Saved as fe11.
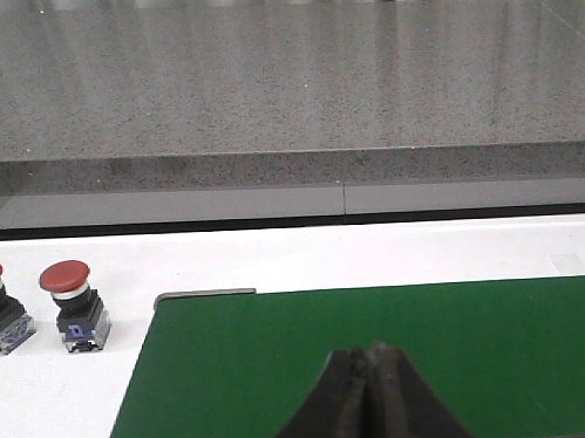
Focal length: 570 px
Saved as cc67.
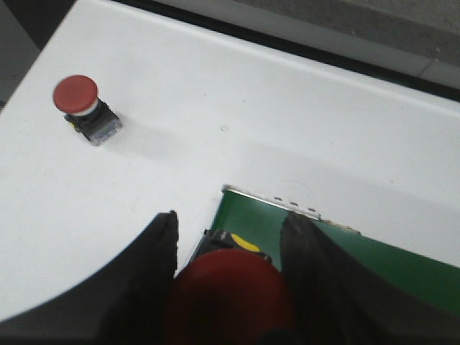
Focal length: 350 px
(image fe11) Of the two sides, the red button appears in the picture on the left.
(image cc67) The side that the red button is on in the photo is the left.
